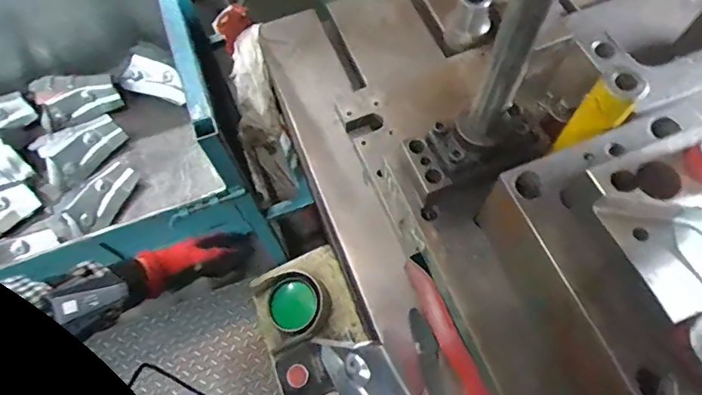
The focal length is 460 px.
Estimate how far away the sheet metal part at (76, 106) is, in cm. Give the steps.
Edge pixels: (40, 122), (120, 96)
True size ≈ 23.1 cm
Apparent size = √((120 − 40)² + (122 − 96)²) = 84 px
Distance from the camera = focal length × true size / apparent size = 460 × 23.1 / 84 = 126.5 cm
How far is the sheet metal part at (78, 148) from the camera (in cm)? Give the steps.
Edge pixels: (47, 179), (125, 132)
True size ≈ 23.9 cm
Apparent size = √((125 − 47)² + (179 − 132)²) = 91 px
Distance from the camera = focal length × true size / apparent size = 460 × 23.9 / 91 = 120.8 cm
